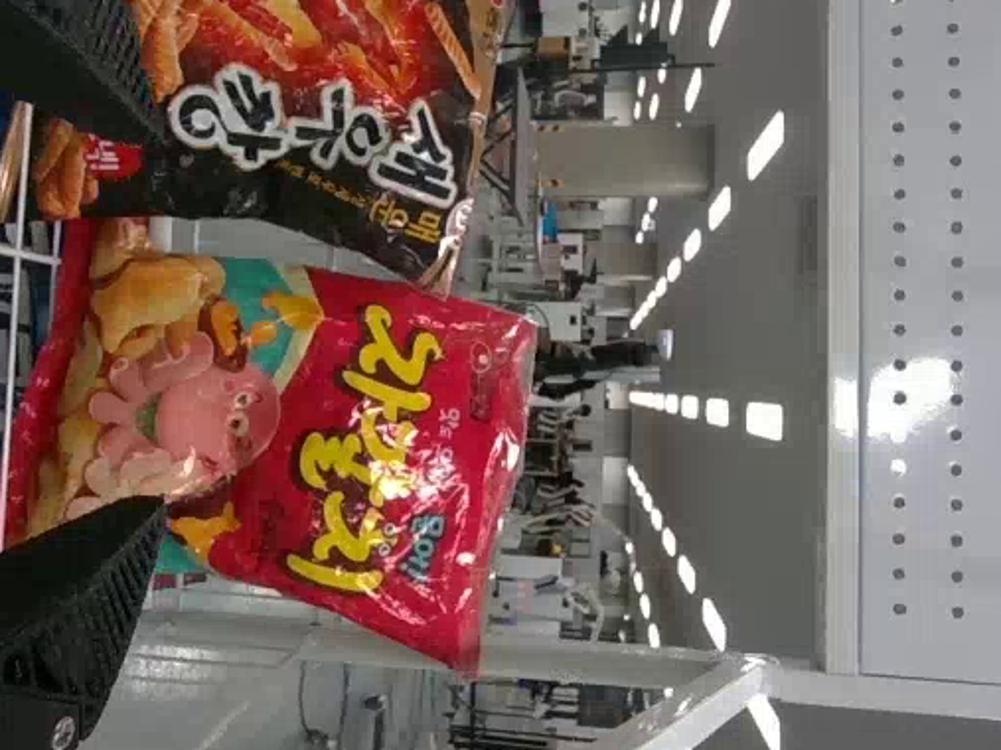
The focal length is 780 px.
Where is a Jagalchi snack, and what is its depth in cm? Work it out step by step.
Position in the image: (326, 421)
Opposite edges: (38, 375), (507, 495)
Span in pixels = sqrt((507 - 38)^2 + (495 - 375)^2) = 484 px
Actual span: about 22.0 cm
Depth = focal length * actual span / span in pixels = 780 * 22.0 / 484 = 35.5 cm
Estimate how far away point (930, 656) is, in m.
0.35
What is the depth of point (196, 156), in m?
0.33
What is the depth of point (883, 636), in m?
0.36
